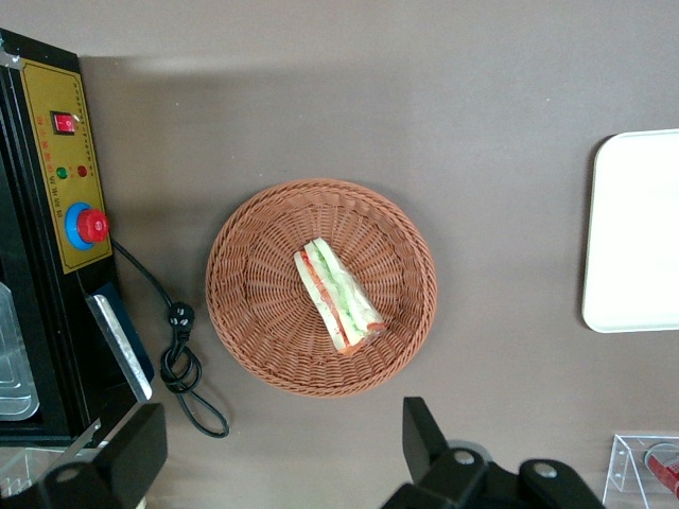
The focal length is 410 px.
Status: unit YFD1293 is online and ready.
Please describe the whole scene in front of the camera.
A round wicker basket with a wedge-shaped sandwich in it sits on a plain grey surface. To the left is a black machine with a yellow control panel and a black cable, and to the right is a white rectangular board or tray. Black gripper parts show along the bottom edge, and a clear container with a red item is in the lower right corner.
How far away from the viewer does the sandwich at <336, 296> sit?
Estimated at 518 mm.
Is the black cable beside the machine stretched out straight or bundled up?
Partly bundled up
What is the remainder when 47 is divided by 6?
5
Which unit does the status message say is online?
YFD1293
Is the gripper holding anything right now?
No, the gripper doesn't appear to be holding anything.
